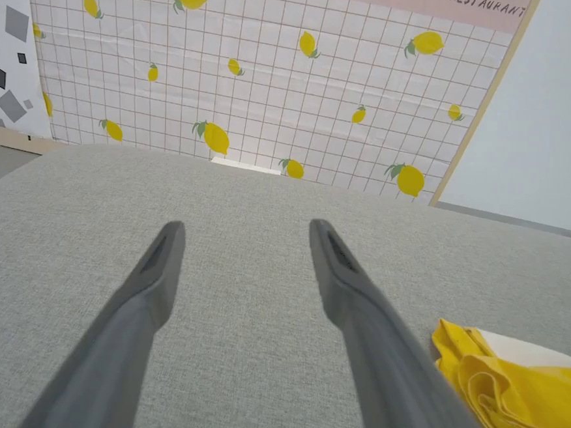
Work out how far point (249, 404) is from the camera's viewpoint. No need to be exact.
Seen from the camera, point (249, 404) lies at a depth of 0.19 m.

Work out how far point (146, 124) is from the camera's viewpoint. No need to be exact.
Seen from the camera, point (146, 124) lies at a depth of 0.91 m.

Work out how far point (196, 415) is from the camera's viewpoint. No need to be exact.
Seen from the camera, point (196, 415) lies at a depth of 0.18 m.

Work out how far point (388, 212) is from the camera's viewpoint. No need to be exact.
Seen from the camera, point (388, 212) lies at a depth of 0.43 m.

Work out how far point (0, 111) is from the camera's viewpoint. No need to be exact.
Seen from the camera, point (0, 111) lies at a depth of 0.89 m.

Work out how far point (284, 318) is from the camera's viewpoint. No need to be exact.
Seen from the camera, point (284, 318) lies at a depth of 0.24 m.

